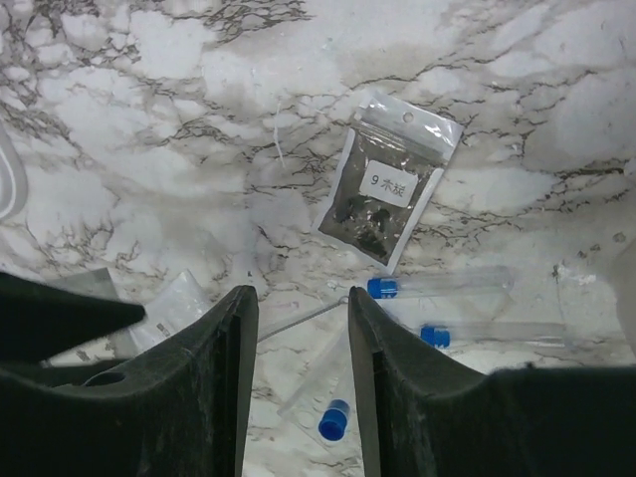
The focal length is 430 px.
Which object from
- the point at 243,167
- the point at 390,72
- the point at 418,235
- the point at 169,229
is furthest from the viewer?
the point at 169,229

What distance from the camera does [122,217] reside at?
0.331 meters

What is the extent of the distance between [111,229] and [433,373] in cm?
32.2

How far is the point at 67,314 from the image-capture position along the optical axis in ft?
0.703

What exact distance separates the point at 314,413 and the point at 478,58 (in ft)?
0.857

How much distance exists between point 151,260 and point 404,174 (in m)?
0.205

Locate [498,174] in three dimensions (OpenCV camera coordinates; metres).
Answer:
(0.099, -0.035, 0.237)

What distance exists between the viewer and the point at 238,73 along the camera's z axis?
0.269m

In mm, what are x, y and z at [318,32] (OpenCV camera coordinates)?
(1, -118, 247)

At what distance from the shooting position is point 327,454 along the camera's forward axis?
330mm

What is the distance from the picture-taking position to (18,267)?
0.387 m

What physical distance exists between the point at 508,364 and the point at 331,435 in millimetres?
124

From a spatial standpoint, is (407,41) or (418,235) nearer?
(407,41)

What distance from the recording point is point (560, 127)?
22.1 centimetres

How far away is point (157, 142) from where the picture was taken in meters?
0.303

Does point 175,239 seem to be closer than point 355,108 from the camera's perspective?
No

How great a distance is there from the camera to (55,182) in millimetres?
345

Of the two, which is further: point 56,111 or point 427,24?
point 56,111

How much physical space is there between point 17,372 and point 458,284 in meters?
0.224

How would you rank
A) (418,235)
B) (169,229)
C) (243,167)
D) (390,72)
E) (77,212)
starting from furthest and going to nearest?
(77,212), (169,229), (243,167), (418,235), (390,72)

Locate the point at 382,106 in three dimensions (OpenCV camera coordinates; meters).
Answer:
(0.037, -0.075, 0.245)

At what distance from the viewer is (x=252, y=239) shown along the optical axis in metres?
0.299

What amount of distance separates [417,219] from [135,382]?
206 millimetres
